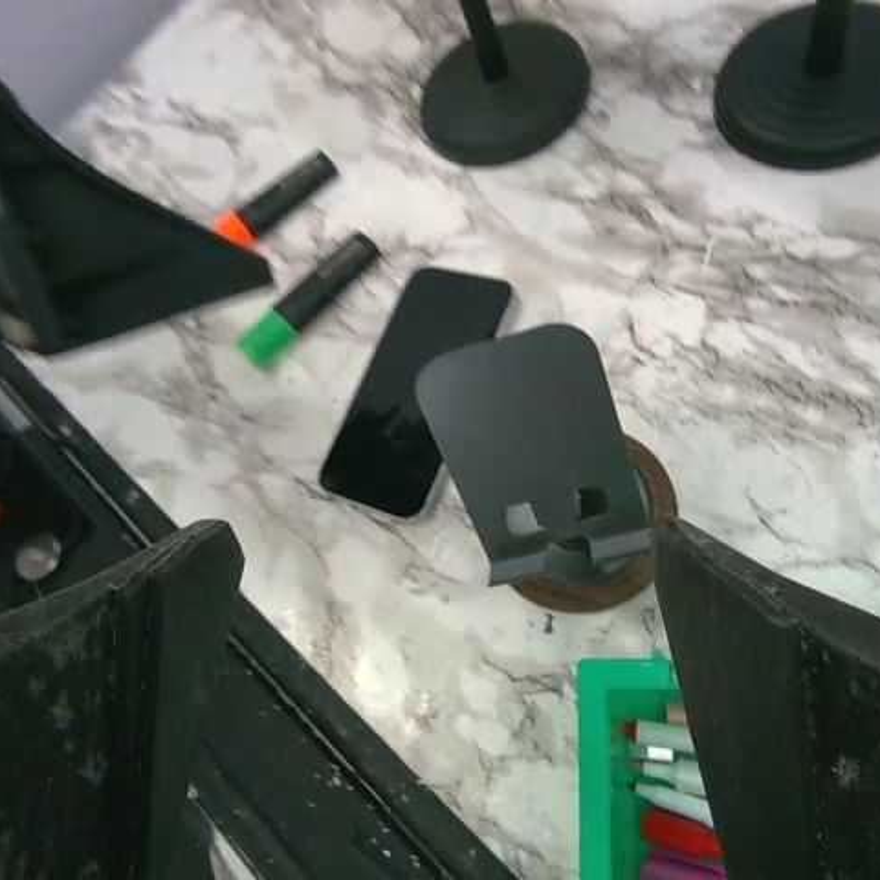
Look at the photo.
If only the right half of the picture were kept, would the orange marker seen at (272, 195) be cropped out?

yes

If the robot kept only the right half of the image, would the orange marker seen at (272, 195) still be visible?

no

